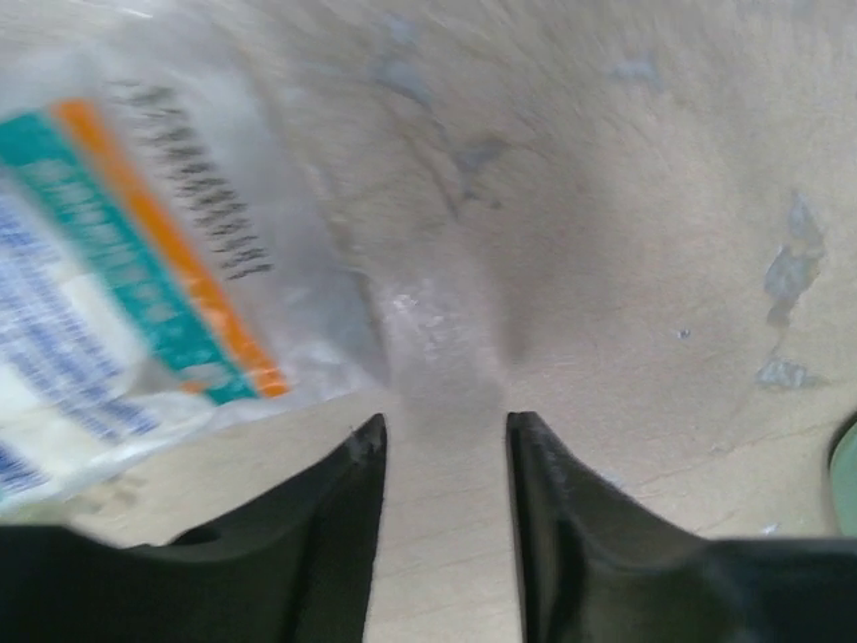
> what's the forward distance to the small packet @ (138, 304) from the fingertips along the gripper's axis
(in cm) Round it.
1 centimeter.
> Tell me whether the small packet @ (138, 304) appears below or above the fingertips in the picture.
In the picture, the small packet @ (138, 304) is above the fingertips.
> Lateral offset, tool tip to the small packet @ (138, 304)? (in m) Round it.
Left: 0.07 meters.
